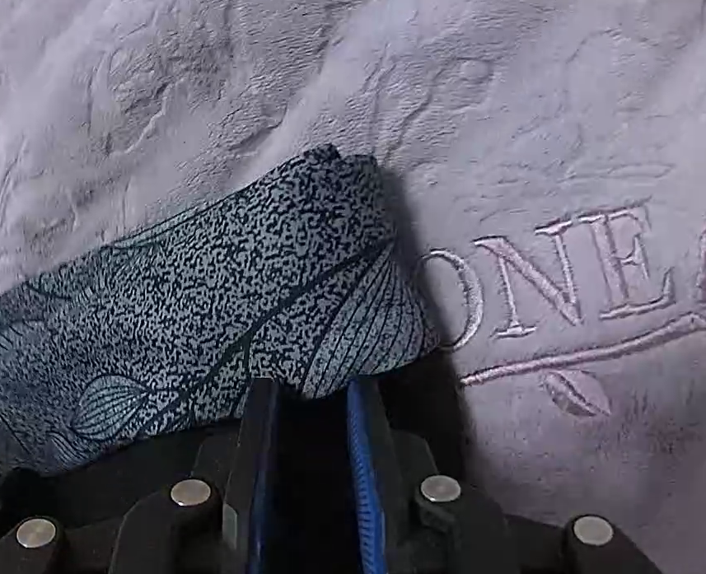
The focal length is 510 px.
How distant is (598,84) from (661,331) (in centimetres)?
6.3

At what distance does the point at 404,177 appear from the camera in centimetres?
13.0

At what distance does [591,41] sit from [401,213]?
0.232 feet

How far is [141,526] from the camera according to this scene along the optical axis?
0.067 m

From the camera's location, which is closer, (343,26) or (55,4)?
(343,26)

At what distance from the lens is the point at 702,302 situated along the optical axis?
10.2cm

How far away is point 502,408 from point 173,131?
126 millimetres

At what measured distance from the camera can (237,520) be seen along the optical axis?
73mm

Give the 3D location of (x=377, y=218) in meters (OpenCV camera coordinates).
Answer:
(0.006, -0.017, 0.124)

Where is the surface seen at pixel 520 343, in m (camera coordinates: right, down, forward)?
(0.040, 0.014, 0.118)

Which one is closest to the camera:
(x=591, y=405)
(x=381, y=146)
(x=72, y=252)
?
(x=591, y=405)

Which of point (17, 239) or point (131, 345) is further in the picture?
point (17, 239)

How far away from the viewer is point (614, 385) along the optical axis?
0.108 metres

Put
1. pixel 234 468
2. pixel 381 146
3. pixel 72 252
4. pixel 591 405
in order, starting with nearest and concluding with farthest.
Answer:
1. pixel 234 468
2. pixel 591 405
3. pixel 381 146
4. pixel 72 252

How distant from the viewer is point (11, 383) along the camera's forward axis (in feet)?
0.512

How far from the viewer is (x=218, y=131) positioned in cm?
14.6

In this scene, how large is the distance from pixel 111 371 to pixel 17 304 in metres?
0.056

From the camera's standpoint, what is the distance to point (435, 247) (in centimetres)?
12.7

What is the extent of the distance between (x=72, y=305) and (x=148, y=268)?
1.42 inches

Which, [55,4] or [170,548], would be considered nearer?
[170,548]

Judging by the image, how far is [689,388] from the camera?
0.101m

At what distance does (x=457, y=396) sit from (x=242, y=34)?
4.75 inches

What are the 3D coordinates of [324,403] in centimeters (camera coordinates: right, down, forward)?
(-0.6, 2.8, 11.7)
